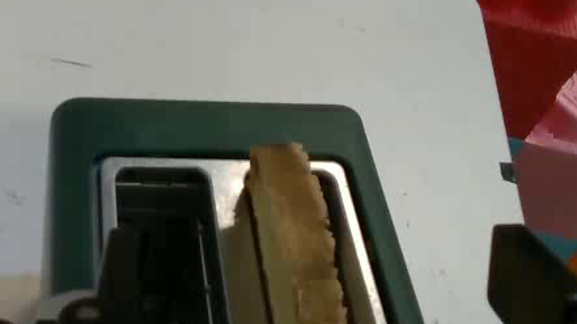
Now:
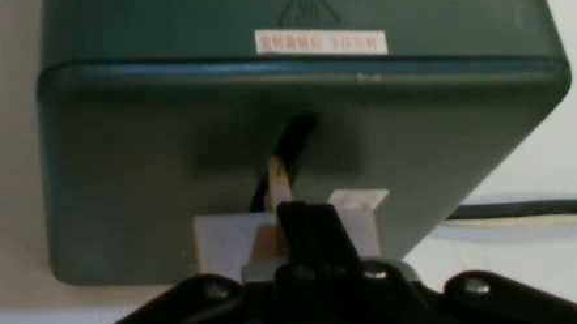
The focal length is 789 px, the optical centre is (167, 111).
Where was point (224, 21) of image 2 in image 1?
out of view
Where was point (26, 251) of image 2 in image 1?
out of view
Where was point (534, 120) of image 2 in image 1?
out of view
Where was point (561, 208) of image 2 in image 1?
out of view
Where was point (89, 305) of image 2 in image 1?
out of view
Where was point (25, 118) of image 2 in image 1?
out of view
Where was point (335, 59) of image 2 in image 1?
out of view
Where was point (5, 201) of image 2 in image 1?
out of view
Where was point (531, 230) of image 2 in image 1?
out of view
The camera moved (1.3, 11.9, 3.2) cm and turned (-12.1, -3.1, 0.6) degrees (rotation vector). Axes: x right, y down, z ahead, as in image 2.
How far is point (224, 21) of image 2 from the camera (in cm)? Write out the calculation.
Match in image 1: out of view, so can't triangulate
Depth ~ 18.1 cm
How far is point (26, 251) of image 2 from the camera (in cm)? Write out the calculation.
Match in image 1: out of view, so can't triangulate
Depth ~ 31.3 cm
